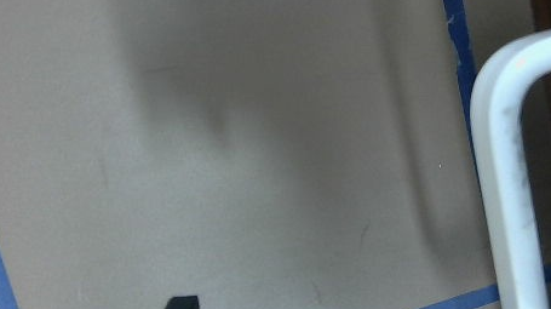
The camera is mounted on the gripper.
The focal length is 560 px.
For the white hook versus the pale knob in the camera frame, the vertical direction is down.
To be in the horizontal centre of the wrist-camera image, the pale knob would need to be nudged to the left.
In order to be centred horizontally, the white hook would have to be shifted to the left.
